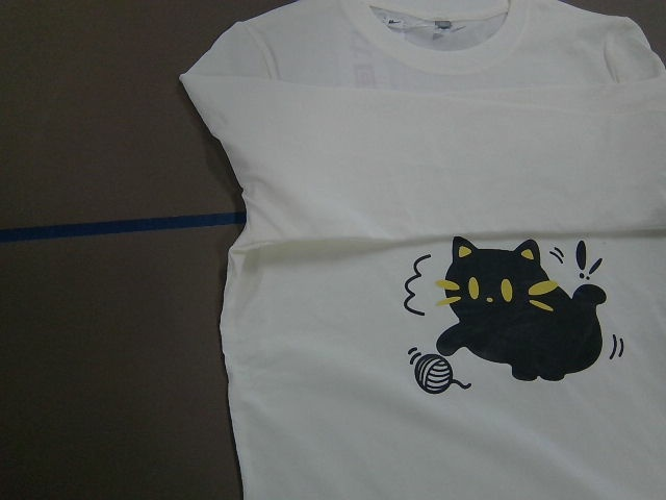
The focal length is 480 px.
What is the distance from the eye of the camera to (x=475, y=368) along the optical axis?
39.5cm

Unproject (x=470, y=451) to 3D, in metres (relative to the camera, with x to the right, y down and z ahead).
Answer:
(0.106, 0.154, 0.375)

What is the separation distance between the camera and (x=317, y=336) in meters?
0.377

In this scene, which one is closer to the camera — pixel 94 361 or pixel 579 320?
pixel 94 361

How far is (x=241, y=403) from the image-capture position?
356mm

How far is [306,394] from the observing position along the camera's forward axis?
36.5 cm

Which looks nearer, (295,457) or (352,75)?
(295,457)

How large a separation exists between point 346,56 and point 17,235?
316 millimetres

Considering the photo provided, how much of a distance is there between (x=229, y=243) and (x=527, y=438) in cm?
28.4

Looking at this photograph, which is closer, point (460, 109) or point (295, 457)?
point (295, 457)

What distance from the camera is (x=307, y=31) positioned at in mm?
454

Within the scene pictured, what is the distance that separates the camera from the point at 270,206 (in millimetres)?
396

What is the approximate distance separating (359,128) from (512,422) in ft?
0.912

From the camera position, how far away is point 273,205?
397 millimetres

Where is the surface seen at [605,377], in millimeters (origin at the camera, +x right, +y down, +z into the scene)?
(231, 106, 412)

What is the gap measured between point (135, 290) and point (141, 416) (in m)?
0.092

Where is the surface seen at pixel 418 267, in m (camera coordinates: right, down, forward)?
(0.072, 0.012, 0.409)

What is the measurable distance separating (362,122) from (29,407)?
0.342m

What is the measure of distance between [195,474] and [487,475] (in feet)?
0.718

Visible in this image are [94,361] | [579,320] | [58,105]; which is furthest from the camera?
[579,320]

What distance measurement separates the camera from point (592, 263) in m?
0.439

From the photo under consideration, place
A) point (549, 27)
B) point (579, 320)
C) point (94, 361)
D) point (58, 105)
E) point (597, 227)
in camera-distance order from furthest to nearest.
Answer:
point (549, 27) → point (597, 227) → point (579, 320) → point (58, 105) → point (94, 361)

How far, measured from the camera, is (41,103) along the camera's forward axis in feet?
1.288
